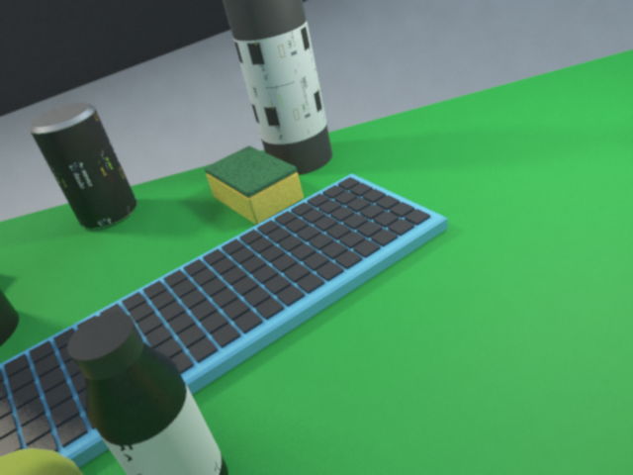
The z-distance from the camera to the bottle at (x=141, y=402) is 248 millimeters.
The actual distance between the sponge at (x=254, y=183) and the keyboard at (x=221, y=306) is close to 151 millimeters.
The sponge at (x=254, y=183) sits 523 millimeters from the camera.
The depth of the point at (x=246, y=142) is 2250 millimeters.
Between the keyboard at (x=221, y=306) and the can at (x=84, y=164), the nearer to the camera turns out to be the keyboard.
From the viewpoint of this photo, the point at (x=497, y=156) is 549 millimeters away.
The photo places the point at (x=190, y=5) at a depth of 3736 millimeters.
